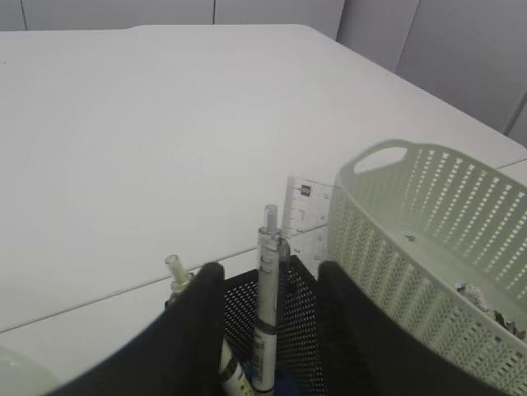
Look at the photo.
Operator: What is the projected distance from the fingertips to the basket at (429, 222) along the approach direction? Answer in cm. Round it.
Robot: 26 centimetres
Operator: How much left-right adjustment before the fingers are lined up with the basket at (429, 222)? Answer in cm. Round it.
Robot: 16 centimetres right
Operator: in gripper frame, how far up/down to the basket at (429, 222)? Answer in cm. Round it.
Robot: 10 centimetres down
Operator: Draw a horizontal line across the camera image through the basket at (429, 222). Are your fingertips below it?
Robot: yes
